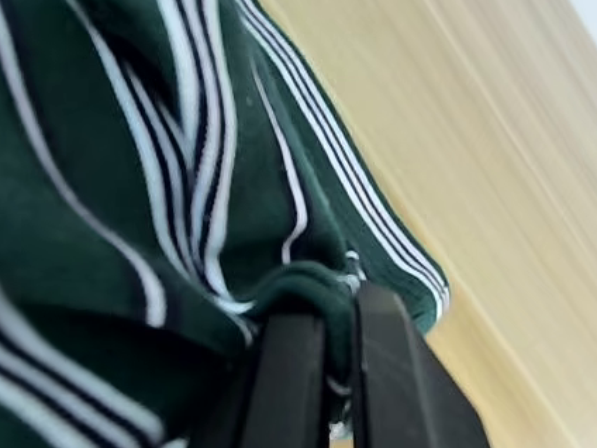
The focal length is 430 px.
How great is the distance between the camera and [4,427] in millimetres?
63

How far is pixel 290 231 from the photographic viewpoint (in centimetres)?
10.0

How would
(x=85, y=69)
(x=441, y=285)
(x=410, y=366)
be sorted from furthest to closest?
(x=441, y=285)
(x=85, y=69)
(x=410, y=366)

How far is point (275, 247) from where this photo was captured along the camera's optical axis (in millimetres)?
96

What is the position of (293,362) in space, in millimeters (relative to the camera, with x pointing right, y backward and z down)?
(-1, -69, 23)

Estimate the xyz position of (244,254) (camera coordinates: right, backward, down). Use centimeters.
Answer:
(-1.2, -9.2, 0.7)

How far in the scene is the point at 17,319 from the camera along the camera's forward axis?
6.7 centimetres

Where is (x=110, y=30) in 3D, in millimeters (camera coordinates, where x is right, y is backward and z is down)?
(-38, -92, -39)

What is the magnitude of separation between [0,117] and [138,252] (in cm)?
3.2

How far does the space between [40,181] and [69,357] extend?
0.031 meters

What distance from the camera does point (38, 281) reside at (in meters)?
0.069

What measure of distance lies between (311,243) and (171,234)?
1.29 inches

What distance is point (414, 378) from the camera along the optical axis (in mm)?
62

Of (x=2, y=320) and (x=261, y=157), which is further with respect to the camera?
(x=261, y=157)

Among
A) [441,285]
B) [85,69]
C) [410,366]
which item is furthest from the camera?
[441,285]

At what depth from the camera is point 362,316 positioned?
7.5cm

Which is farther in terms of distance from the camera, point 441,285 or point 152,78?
point 441,285

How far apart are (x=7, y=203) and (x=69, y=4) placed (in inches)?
1.70

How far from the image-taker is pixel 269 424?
0.198 ft

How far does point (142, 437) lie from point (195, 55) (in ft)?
0.249

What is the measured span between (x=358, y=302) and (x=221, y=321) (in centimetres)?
2.6

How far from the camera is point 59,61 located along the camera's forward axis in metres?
0.085

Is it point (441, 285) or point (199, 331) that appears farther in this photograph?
point (441, 285)
